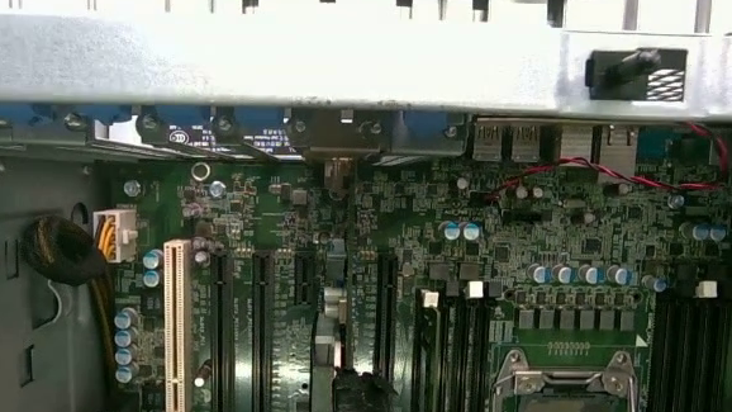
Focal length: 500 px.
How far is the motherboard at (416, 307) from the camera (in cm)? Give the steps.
Real size ≈ 31.4 cm
Opposite edges: (115, 287), (730, 328)
Apparent size = √((730 - 115)² + (328 - 287)²) = 616 px
Distance = focal length × real size / apparent size = 500 × 31.4 / 616 = 25.5 cm
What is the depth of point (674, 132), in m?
0.23
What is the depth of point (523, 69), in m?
0.10
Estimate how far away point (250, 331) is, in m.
0.25
